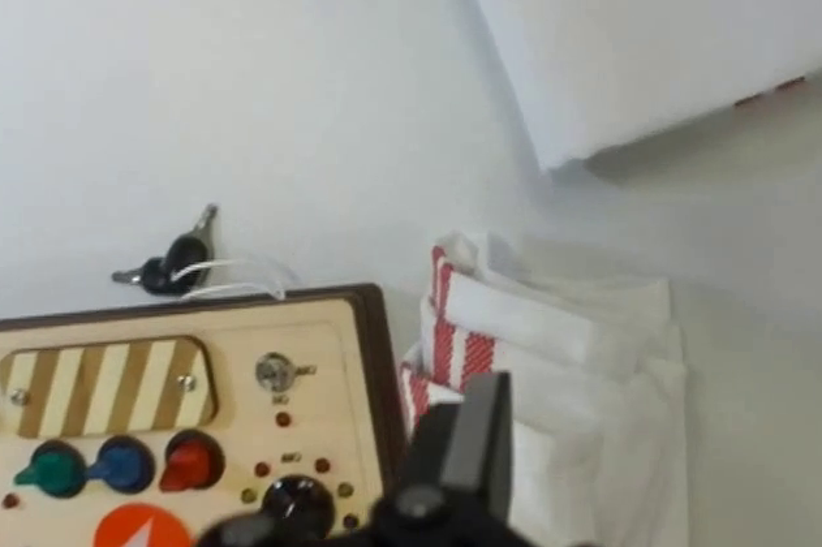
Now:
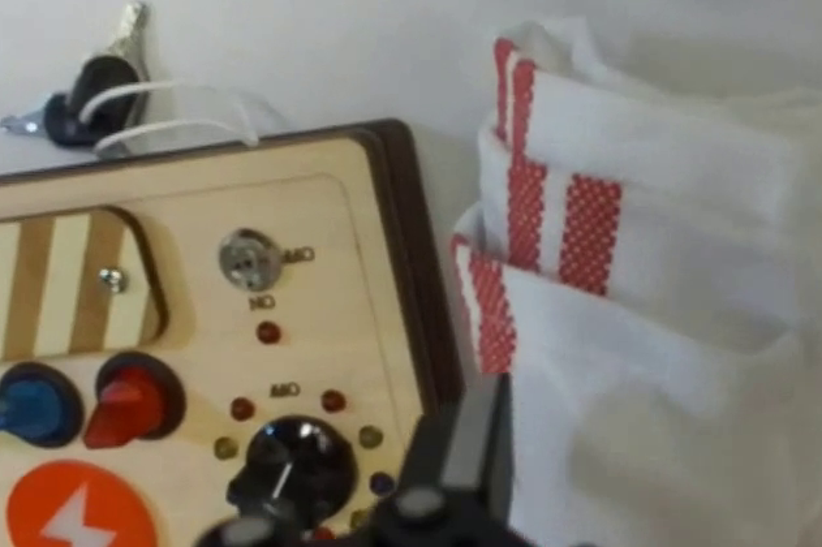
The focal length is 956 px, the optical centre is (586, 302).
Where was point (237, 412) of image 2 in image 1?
[259, 471]
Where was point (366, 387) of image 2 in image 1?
[344, 456]
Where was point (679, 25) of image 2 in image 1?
[550, 234]
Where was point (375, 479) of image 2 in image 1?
[347, 519]
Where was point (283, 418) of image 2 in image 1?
[288, 476]
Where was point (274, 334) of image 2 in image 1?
[286, 420]
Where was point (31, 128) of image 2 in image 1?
[134, 280]
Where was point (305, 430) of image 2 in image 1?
[302, 484]
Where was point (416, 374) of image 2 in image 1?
[376, 448]
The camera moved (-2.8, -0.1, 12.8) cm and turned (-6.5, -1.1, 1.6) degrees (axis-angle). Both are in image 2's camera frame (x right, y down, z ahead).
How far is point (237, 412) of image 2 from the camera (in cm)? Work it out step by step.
Match in image 1: (259, 471)
Lens distortion: small
With the camera's turn undone = (259, 471) rotated by (6.5, 1.1, -1.6) degrees = (287, 369)
Parallax in x = 287 - 237 = 50 px
Pixels from centre = 287 - 586 = -299 px
Depth = (focal length * move right - pixels from centre * move ahead) / parallax = (956 * (-2.8) - (-299) * 12.8) / 50 = (-2676.8 - (-3827.2)) / 50 = 1150.4 / 50 = 23.0 cm
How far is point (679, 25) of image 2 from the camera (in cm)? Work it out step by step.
Match in image 1: (550, 234)
Lens distortion: small
With the camera's turn undone = (550, 234) rotated by (6.5, 1.1, -1.6) degrees = (565, 125)
Parallax in x = 565 - 679 = -114 px
Pixels from centre = 565 - 586 = -21 px
Depth = (focal length * move right - pixels from centre * move ahead) / parallax = (956 * (-2.8) - (-21) * 12.8) / (-114) = (-2676.8 - (-268.8)) / (-114) = -2408 / (-114) = 21.1 cm
